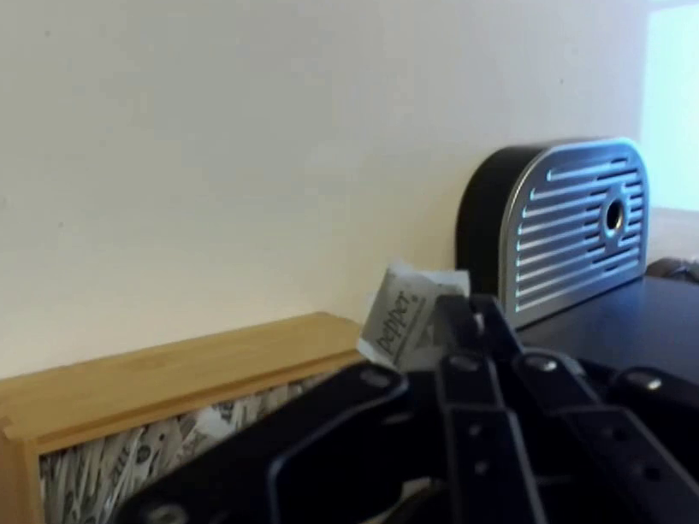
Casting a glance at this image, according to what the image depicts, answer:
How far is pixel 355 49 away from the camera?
34.2cm

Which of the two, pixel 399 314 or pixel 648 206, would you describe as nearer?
pixel 399 314

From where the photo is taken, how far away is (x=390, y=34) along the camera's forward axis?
1.167 ft

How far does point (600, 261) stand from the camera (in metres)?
0.509

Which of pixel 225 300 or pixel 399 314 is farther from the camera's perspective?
pixel 225 300

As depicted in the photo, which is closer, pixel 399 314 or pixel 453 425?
pixel 453 425

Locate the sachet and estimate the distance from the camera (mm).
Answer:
(398, 318), 172 mm

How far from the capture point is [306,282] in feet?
1.153

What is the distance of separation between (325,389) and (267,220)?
218mm

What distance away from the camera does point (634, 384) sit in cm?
11.8

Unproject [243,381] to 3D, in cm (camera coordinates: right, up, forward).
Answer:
(-4.5, -5.1, 26.4)

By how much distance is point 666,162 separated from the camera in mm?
604

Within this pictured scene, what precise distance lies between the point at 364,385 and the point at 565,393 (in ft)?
0.122

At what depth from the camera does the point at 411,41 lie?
1.205 ft

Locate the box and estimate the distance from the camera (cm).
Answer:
[175,369], 27.0 cm

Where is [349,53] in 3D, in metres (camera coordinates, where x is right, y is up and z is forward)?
(0.000, 0.112, 0.340)

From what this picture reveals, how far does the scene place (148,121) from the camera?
277mm

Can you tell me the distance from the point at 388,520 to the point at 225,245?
0.781 feet

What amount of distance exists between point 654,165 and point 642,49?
0.365ft
